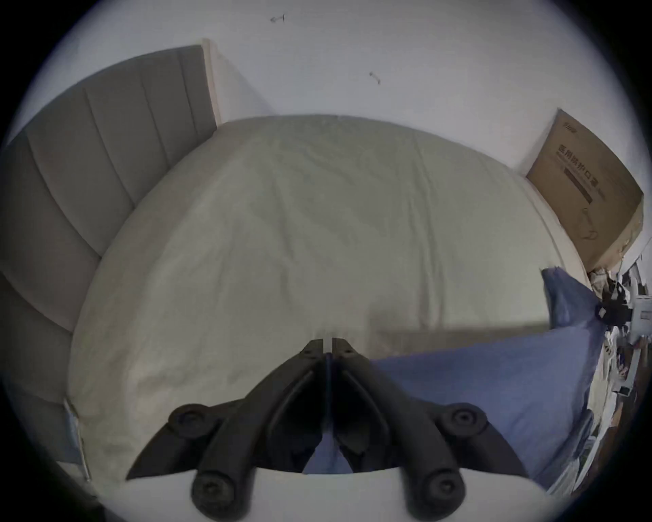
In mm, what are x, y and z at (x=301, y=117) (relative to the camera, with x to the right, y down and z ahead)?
(-85, -505, 547)

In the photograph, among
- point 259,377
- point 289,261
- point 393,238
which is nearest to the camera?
point 259,377

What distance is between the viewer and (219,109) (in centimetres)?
52.5

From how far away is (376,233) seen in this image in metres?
0.248

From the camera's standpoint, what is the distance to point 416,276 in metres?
0.215

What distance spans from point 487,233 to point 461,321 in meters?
0.201

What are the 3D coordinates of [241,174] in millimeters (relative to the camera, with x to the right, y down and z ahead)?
(-161, -167, 322)

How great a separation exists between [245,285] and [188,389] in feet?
0.432

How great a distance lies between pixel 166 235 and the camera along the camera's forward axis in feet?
0.784

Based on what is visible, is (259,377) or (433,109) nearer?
(259,377)

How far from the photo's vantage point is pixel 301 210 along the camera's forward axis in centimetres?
26.7

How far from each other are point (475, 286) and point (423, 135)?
58.9 cm

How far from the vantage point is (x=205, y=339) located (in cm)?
16.5

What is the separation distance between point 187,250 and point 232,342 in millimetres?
148

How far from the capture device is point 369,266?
220mm

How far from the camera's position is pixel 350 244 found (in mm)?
236

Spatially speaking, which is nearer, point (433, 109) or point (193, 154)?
point (193, 154)

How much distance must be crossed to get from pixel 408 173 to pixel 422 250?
20.2 cm

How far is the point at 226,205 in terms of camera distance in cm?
27.3

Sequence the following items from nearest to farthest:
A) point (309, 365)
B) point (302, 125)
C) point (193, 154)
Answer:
1. point (309, 365)
2. point (193, 154)
3. point (302, 125)

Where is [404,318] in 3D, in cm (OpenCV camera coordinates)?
(8.3, 5.9, 18.7)

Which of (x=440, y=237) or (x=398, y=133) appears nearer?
(x=440, y=237)

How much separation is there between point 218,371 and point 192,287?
0.104 metres
